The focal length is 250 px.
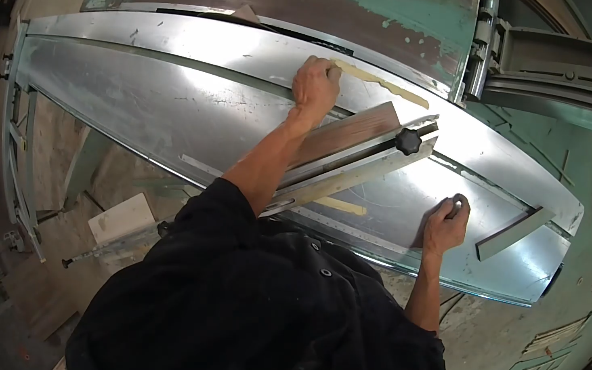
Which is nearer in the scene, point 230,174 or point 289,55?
point 230,174

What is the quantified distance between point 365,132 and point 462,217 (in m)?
0.275

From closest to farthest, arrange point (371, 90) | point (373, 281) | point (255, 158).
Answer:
point (373, 281) < point (255, 158) < point (371, 90)

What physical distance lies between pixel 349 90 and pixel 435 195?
29.4cm

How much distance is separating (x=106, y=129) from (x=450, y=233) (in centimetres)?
96.4

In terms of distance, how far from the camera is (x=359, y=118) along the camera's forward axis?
1.571 ft

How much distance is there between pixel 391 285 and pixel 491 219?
118.3cm

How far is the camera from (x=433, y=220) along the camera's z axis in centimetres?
47.7

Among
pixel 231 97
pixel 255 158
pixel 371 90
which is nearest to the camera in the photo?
pixel 255 158

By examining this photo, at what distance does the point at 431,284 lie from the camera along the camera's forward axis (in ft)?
1.414

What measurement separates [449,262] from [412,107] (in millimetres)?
401

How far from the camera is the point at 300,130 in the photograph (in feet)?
1.346

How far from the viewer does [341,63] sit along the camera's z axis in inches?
18.23

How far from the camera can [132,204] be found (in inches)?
25.69

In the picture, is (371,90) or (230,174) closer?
(230,174)

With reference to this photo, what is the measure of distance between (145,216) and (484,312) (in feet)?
7.866

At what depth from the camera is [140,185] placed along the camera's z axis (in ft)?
5.516

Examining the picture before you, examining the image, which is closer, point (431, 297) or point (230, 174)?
point (230, 174)

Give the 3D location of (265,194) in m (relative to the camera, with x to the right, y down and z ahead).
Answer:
(-0.047, 0.016, 0.393)

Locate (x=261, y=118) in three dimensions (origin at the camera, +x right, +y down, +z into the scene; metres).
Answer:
(-0.074, -0.141, 0.518)

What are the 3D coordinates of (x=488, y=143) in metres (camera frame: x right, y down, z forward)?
(0.440, -0.088, 0.440)

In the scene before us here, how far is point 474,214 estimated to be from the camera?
49.3cm

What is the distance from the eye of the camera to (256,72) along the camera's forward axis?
0.498 metres
